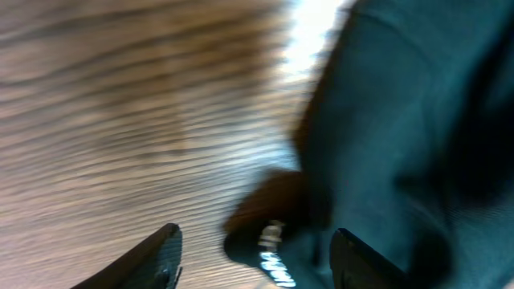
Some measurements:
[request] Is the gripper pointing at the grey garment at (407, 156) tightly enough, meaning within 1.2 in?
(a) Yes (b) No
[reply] b
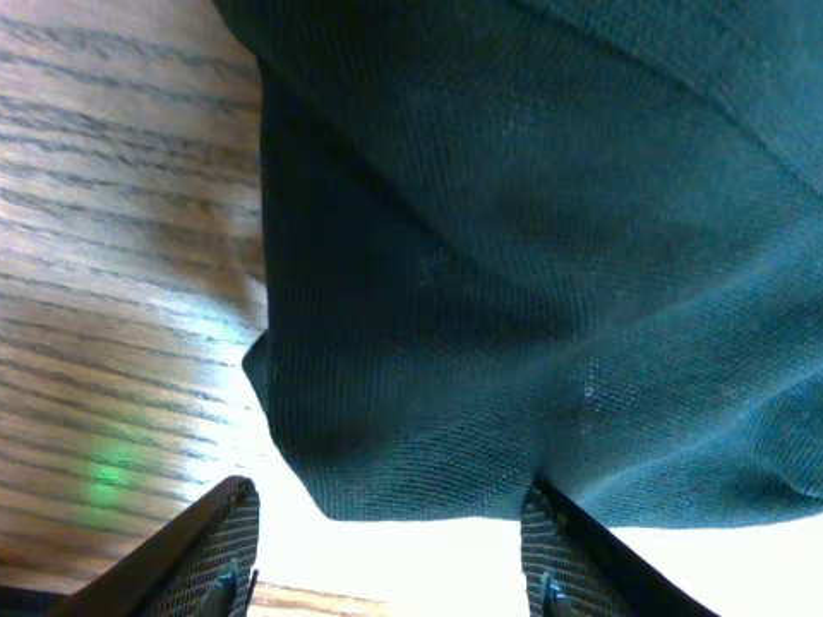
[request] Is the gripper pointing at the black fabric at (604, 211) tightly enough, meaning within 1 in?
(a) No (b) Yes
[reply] a
